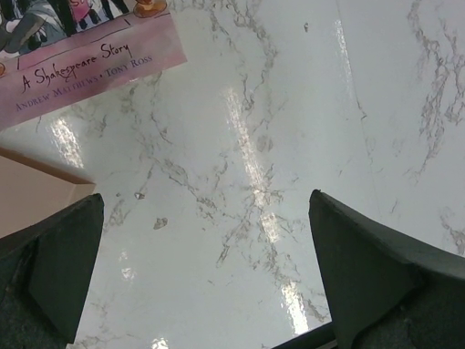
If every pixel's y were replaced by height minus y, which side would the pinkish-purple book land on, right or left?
left
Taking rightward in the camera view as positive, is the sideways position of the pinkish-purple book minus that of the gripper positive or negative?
negative
